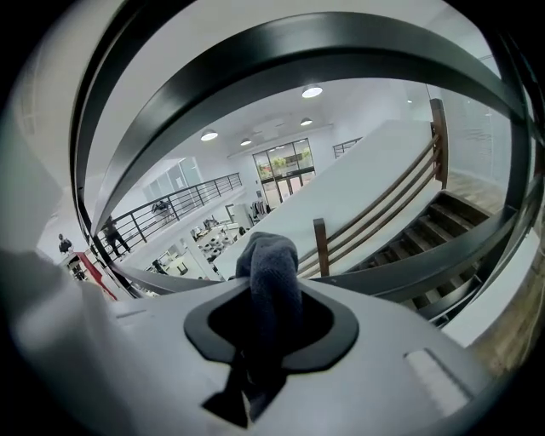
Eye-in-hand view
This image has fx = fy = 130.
### What depth would a depth sensor at the camera report for the surface at (x=383, y=157)? Reply in plain English.
It's 3.9 feet away.

### Estimate the distance from the camera to the surface at (x=352, y=164). Reply in plain English.
The camera is 4.3 feet from the surface at (x=352, y=164).

### From the camera's point of view, is the surface at (x=217, y=163) or the surface at (x=208, y=148) farther away? Reply in plain English.
The farther one is the surface at (x=217, y=163).

### Hey, which is nearer the camera, the surface at (x=203, y=205) or the surface at (x=318, y=166)? Reply in plain English.
The surface at (x=203, y=205) is nearer the lens.

### In this photo, does the surface at (x=255, y=156) lie less than 60 feet from the point the shot was taken from? Reply YES or NO.
YES

### Distance, the surface at (x=352, y=164) to the surface at (x=208, y=148)? Reply in plain English.
That's roughly 20.7 feet.

